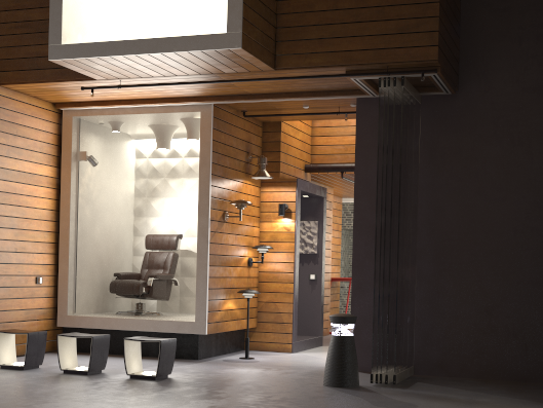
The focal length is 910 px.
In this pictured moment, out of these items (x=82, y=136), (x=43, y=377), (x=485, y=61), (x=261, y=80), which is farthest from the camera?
(x=82, y=136)

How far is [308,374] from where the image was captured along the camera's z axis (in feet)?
31.3

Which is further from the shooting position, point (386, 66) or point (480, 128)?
point (480, 128)

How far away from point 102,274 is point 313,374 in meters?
3.69

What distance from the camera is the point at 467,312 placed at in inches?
381

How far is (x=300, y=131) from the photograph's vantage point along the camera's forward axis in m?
13.1

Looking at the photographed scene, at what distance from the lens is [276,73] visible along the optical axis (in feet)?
30.3

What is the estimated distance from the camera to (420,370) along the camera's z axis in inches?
385

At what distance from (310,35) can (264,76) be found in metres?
0.69

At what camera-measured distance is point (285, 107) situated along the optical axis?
36.5ft

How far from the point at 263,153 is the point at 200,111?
1756mm

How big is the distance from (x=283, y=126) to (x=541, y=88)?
12.4 ft

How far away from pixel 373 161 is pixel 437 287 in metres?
1.55

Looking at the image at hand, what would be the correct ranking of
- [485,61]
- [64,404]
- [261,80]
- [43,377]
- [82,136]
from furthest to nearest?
[82,136], [485,61], [261,80], [43,377], [64,404]

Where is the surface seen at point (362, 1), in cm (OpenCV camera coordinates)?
(87, -192, 885)

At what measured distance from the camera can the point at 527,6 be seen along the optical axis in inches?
383

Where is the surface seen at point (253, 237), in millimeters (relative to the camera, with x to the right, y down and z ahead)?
(-244, 448, 11958)

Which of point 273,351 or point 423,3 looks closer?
point 423,3

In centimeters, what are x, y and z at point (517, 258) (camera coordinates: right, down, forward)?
(257, 57, 954)

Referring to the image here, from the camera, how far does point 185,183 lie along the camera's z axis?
41.2 ft

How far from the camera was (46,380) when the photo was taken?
27.6ft

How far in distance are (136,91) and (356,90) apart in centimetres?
249

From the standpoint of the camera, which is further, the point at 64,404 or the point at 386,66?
the point at 386,66
